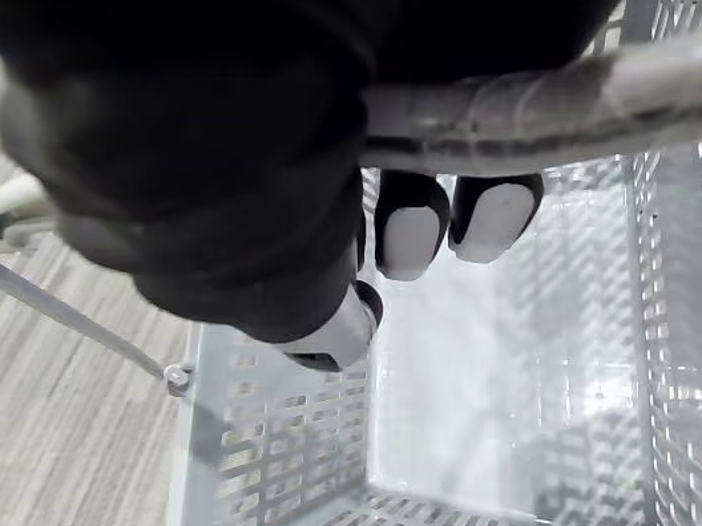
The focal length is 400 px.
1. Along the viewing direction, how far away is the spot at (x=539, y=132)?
Maybe 6.3 cm.
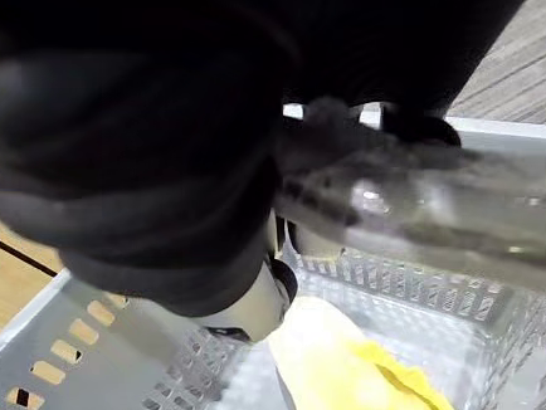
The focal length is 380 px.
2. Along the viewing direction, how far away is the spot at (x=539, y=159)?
Maybe 5.9 cm.
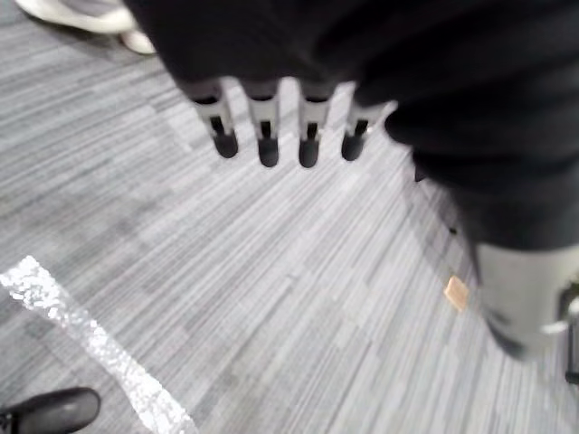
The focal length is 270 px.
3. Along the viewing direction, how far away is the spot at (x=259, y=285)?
Maybe 52.8 cm.
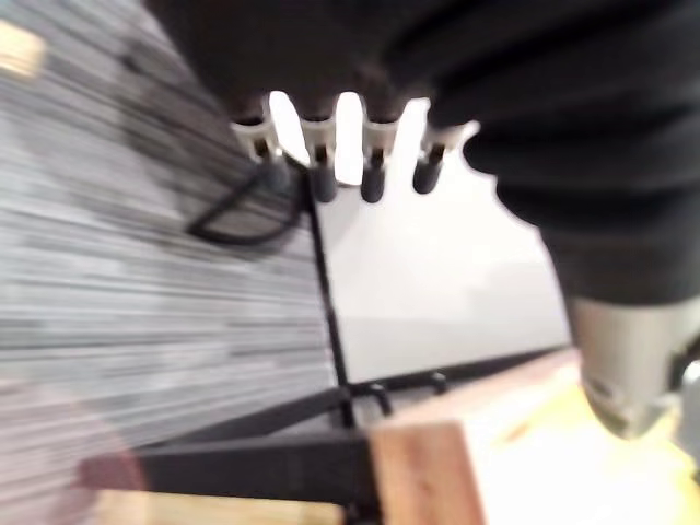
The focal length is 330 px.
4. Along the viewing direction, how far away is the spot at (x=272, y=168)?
Maybe 15.0 cm.
